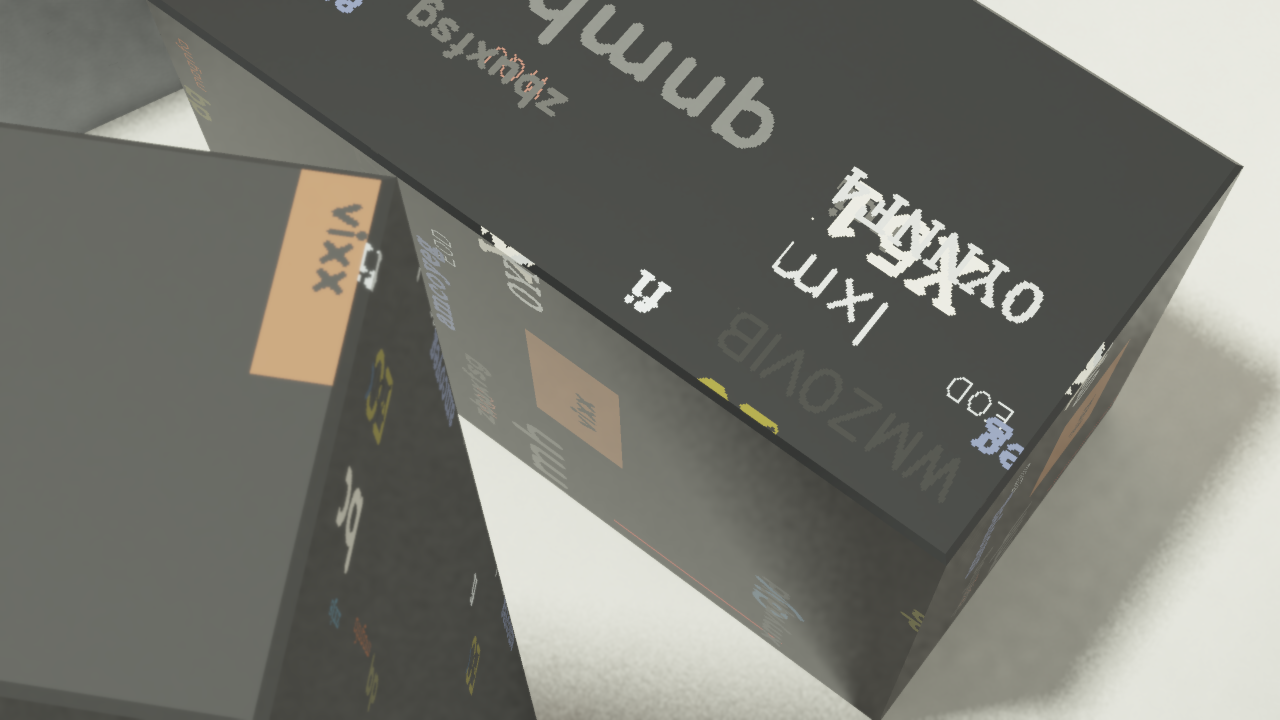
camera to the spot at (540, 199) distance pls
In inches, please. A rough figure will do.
9
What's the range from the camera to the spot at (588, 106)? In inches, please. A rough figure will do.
10
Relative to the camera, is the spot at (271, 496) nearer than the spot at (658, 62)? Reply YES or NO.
YES
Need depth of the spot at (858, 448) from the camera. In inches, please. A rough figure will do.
9
